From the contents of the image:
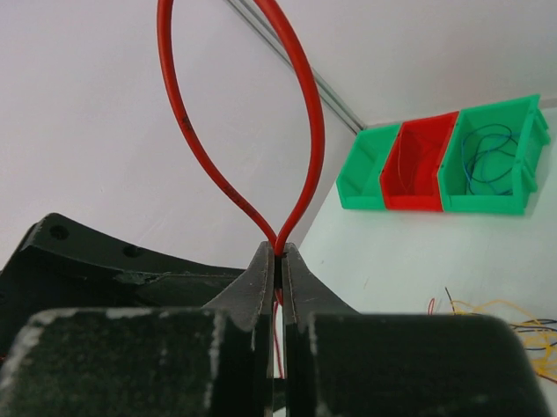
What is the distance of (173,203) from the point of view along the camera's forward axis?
734 millimetres

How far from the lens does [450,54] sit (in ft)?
2.022

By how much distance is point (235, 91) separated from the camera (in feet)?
2.565

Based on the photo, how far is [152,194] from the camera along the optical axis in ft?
2.327

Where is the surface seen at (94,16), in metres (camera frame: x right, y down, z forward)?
(-0.332, -0.347, 0.620)

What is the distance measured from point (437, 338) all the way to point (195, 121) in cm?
76.1

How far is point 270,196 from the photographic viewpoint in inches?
33.80

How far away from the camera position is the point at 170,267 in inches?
6.52

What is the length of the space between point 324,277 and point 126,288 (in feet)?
2.008

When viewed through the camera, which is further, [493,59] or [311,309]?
[493,59]

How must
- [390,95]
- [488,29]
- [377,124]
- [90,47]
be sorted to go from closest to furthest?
[488,29], [90,47], [390,95], [377,124]

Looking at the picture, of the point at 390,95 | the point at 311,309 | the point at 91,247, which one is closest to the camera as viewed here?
the point at 311,309

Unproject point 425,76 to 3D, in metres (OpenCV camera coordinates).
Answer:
(0.298, -0.268, 0.691)

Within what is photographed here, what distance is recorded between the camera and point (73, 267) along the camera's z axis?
158 mm

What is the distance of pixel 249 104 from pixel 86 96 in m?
0.336

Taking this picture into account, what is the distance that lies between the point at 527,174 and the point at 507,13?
24.2 cm

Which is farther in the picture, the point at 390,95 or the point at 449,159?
the point at 390,95

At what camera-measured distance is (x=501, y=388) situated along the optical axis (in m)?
0.029

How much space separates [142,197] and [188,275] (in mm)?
587

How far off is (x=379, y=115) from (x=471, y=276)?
0.513 m

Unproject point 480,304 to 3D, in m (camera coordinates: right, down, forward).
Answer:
(0.289, 0.137, 0.482)

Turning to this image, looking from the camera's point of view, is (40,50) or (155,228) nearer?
(40,50)

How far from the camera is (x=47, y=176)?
1.992 feet
